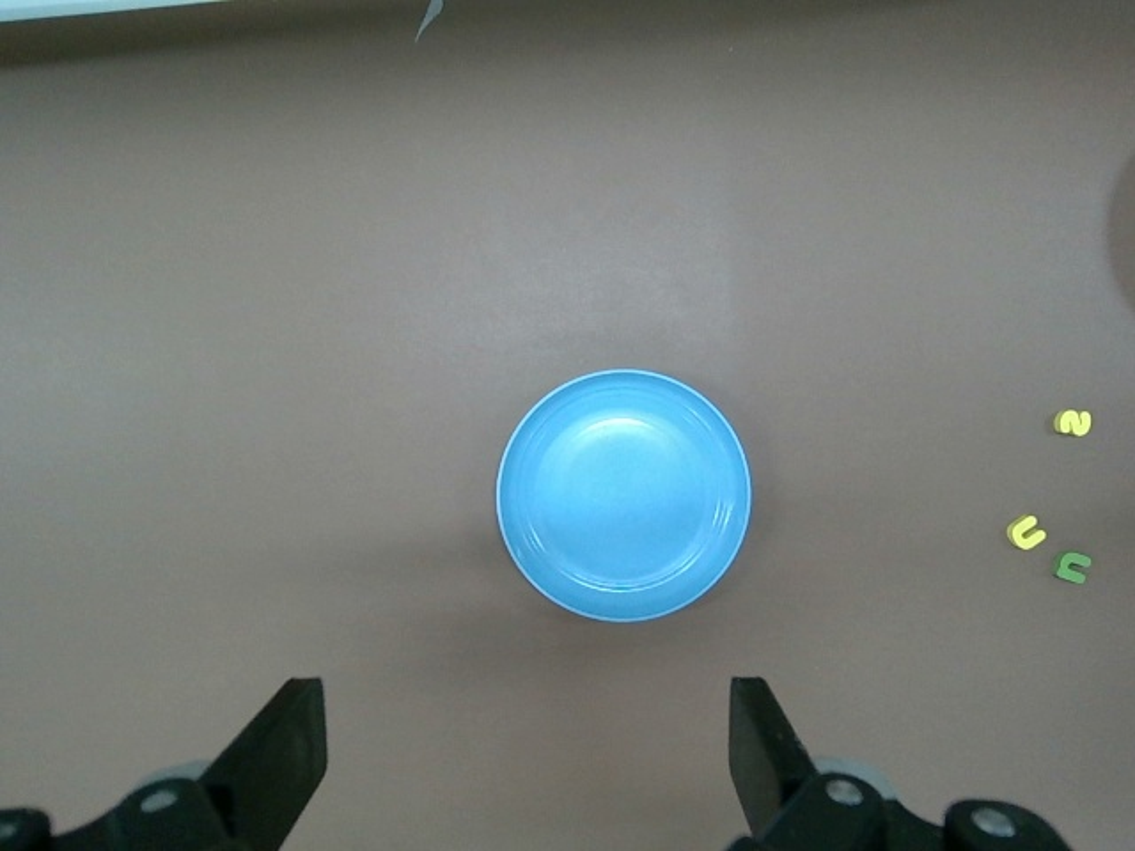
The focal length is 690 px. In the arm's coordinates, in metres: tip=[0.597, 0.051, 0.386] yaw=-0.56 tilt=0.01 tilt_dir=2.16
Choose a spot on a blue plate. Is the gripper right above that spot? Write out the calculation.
Blue plate: pixel (625, 495)
Spot straight below the gripper: (567, 471)
Gap right in the picture ≈ 0.046 m
Gap up in the picture ≈ -0.021 m
Picture right, in the arm's axes = (cos(yaw), sin(yaw)) = (cos(-0.56), sin(-0.56)) = (0.847, -0.531)
Picture up, in the arm's axes = (-sin(yaw), cos(yaw)) = (0.531, 0.847)
Move = gap right × picture right + gap up × picture up = 0.046 × (0.847, -0.531) + (-0.021) × (0.531, 0.847) = (0.028, -0.042) m
New position = tip + move = (0.597, 0.051) + (0.028, -0.042) = (0.625, 0.009) m
Length of the move = √(0.028² + (-0.042)²) = 0.050 m
Lined up (within 0.02 m)? 0.050 ≥ 0.02, so no
